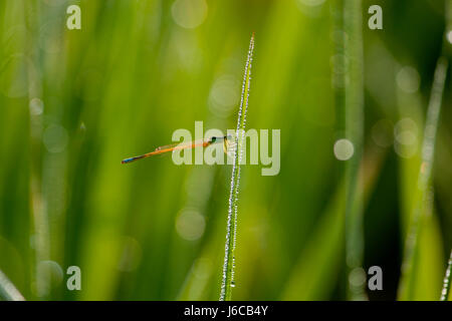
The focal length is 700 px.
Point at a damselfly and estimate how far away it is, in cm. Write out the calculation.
Pixel: (187, 145)
Edges: (121, 162), (233, 139)
Apparent span = sqrt((233 - 121)**2 + (162 - 139)**2) = 114 px
Actual span ~ 3.0 cm
Distance from the camera = focal length * actual span / apparent span = 700 * 3.0 / 114 = 18.4 cm
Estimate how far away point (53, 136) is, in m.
0.186
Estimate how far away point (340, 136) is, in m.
0.198
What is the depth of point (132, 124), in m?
0.182
